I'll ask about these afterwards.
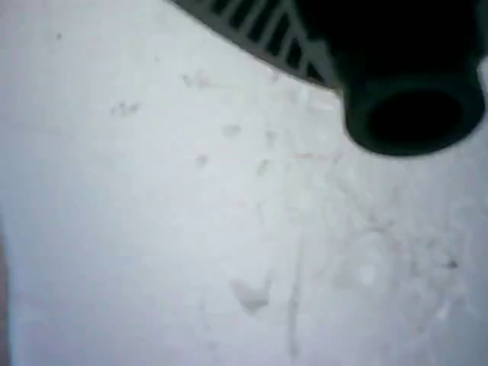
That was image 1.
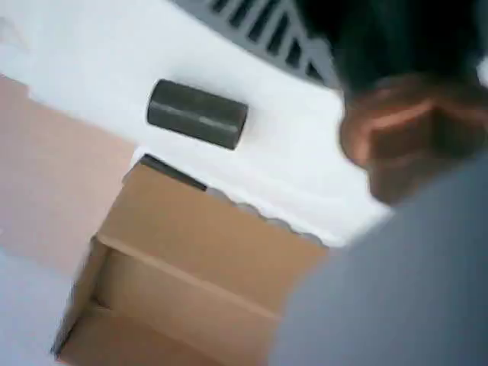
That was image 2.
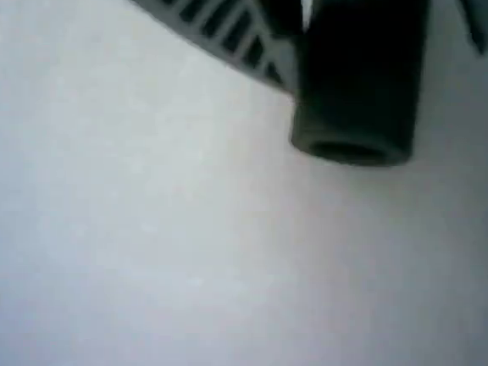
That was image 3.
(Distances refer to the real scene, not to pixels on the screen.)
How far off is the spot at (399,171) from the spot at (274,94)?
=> Approximately 5.8 cm.
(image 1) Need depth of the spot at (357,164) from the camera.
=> Approximately 20.8 cm.
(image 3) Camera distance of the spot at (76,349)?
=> Approximately 17.6 cm.
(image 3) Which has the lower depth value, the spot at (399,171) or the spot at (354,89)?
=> The spot at (354,89).
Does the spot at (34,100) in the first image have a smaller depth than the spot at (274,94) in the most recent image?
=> No.
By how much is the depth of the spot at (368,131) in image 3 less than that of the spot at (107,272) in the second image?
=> 13.1 cm.
